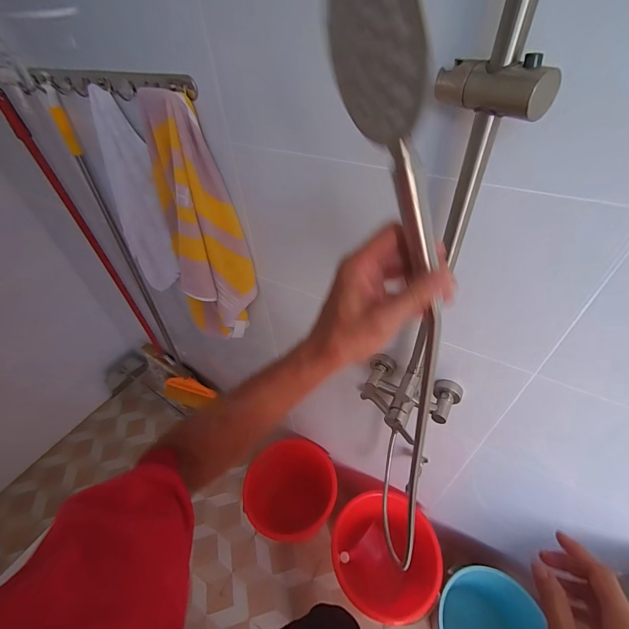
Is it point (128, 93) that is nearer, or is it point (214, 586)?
point (128, 93)

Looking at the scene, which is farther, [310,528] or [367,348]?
[310,528]

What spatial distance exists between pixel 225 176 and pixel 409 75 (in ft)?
1.737

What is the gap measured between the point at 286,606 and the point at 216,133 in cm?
155.8

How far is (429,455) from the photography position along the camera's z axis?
1.053 metres

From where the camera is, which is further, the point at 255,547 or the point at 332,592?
the point at 255,547

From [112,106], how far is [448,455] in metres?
1.258

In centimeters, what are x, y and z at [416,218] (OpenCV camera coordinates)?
(7.6, -7.1, 23.5)

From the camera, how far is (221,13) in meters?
0.434

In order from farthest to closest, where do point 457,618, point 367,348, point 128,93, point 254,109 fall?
point 457,618
point 128,93
point 254,109
point 367,348

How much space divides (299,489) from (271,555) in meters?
0.265

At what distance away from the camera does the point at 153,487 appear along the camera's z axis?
28.1cm

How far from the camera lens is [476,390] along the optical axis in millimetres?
1024

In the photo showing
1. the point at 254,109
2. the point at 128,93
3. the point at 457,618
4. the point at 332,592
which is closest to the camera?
the point at 254,109

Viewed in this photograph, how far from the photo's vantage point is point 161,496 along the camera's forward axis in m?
0.281

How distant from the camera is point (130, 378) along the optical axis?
1.778 meters

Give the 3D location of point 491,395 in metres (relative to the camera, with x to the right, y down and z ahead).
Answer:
(0.581, 0.266, 1.028)

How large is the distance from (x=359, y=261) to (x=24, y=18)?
0.972 metres

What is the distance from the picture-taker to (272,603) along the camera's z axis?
1192mm

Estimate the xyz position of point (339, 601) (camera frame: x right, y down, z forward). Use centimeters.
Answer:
(9.4, 105.7, 115.7)

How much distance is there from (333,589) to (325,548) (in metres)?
0.128

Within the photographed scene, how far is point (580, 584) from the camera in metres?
0.329

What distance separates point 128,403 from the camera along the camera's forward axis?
1.799 metres
